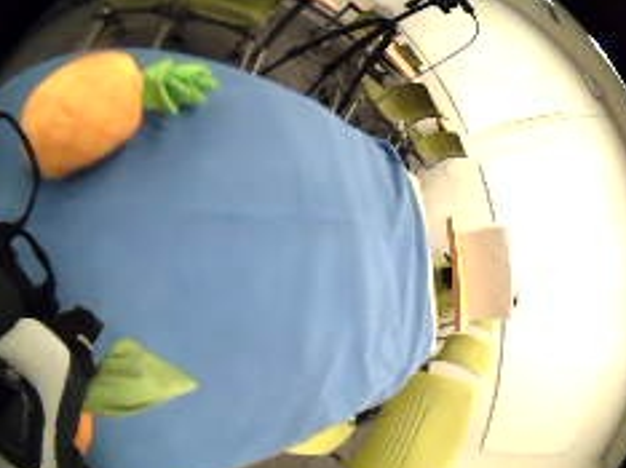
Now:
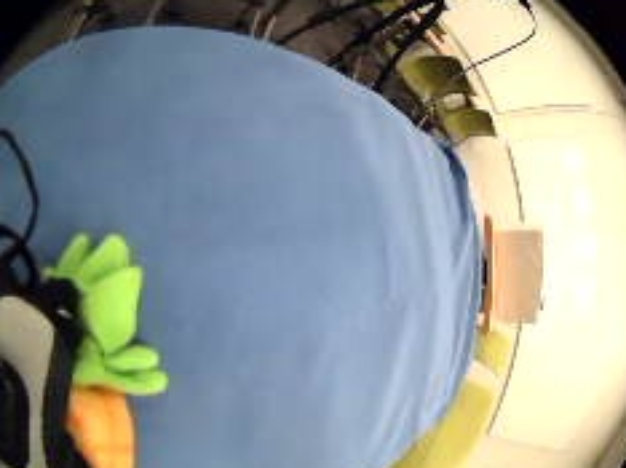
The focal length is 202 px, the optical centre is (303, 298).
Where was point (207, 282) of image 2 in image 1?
[182, 169]
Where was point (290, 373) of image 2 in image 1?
[217, 227]
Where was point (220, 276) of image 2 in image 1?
[189, 168]
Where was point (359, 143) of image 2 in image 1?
[282, 129]
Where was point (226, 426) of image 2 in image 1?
[168, 245]
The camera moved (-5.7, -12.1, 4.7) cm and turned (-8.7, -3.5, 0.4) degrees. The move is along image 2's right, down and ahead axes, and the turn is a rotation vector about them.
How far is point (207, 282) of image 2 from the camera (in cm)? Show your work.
Same point in image 1: (182, 169)
Lens distortion: too large to triangulate
Depth: about 7.5 cm
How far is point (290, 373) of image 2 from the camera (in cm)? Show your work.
Same point in image 1: (217, 227)
Lens distortion: too large to triangulate
Depth: about 10.2 cm
